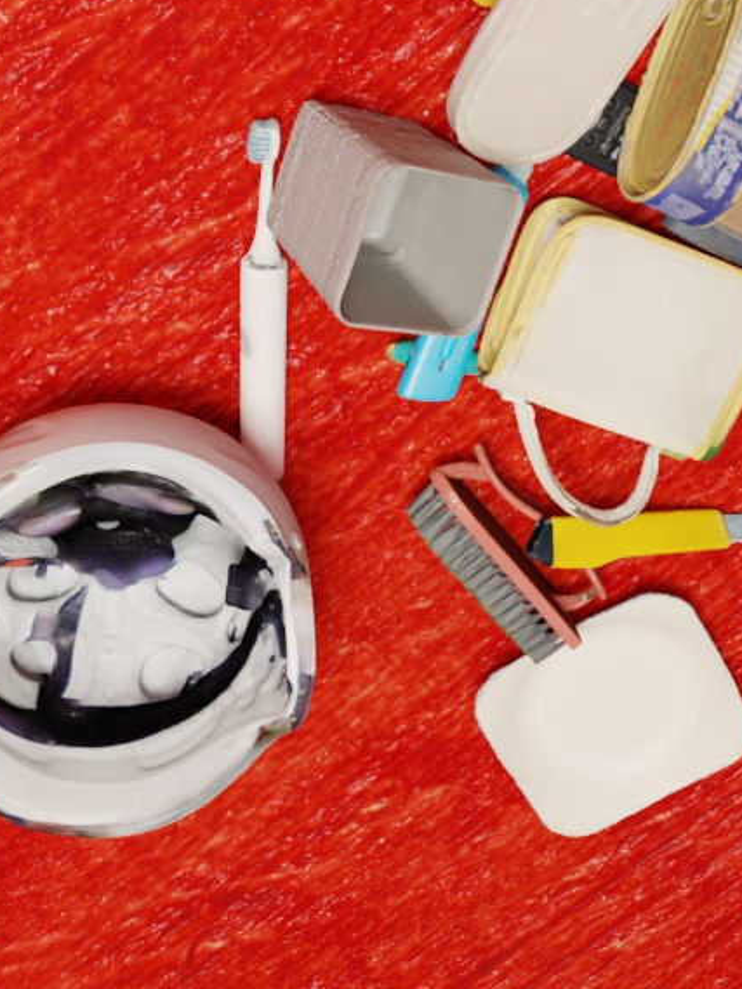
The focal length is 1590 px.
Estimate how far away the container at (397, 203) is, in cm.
85.3
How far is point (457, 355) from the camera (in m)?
0.915
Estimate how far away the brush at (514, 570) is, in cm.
99.8
